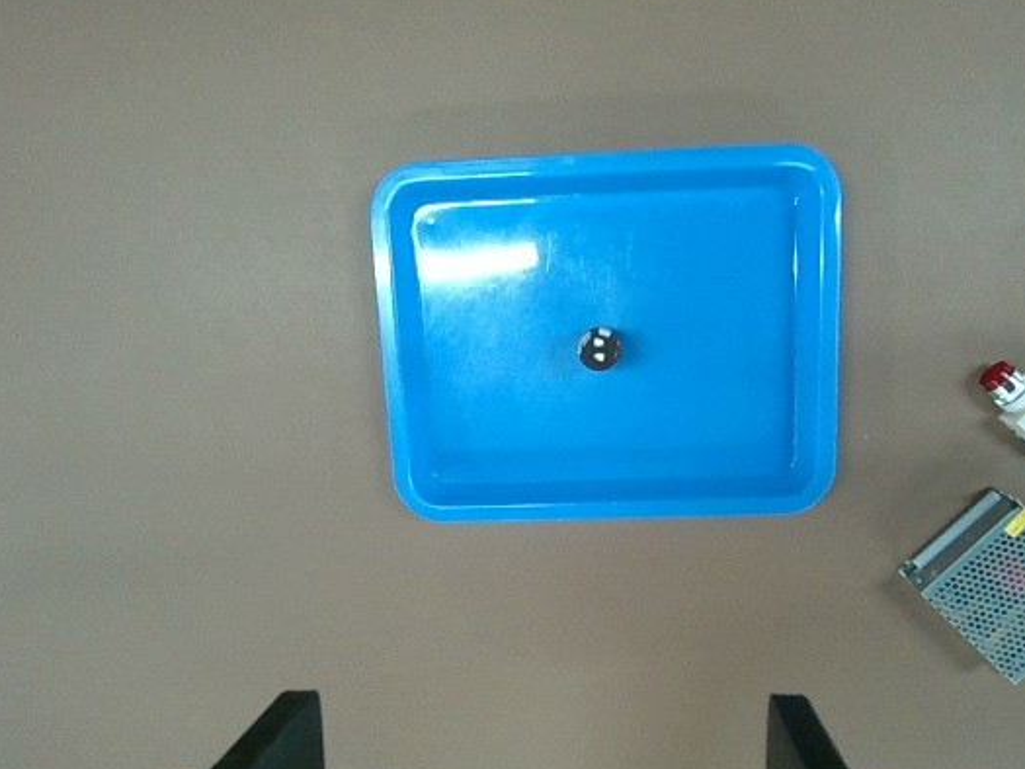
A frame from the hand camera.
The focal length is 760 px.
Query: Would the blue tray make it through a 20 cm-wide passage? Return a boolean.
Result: False
